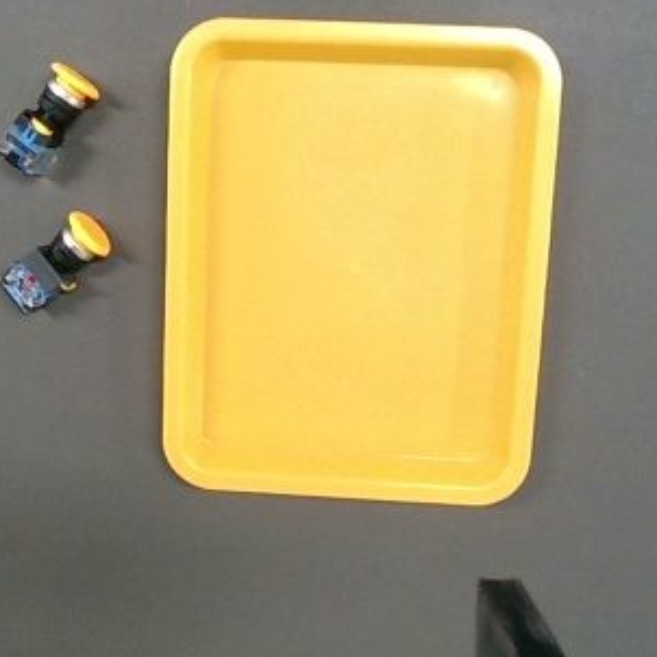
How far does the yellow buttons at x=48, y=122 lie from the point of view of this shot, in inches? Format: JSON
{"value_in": 23.1}

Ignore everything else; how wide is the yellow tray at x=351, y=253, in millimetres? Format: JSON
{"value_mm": 266}

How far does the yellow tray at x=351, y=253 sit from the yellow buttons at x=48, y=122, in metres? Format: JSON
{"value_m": 0.233}

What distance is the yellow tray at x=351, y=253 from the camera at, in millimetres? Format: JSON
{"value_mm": 611}

